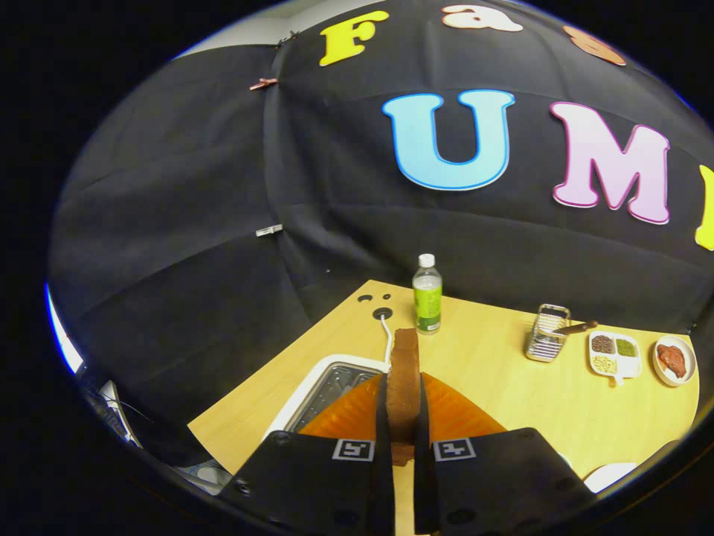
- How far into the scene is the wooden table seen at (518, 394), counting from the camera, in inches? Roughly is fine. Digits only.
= 12
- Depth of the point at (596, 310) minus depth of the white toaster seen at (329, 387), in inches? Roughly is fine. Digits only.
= 6
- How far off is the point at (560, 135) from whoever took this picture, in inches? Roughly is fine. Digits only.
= 13
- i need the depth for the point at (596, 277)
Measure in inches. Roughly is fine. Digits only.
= 16
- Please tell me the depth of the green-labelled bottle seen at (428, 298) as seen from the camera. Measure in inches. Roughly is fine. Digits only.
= 20
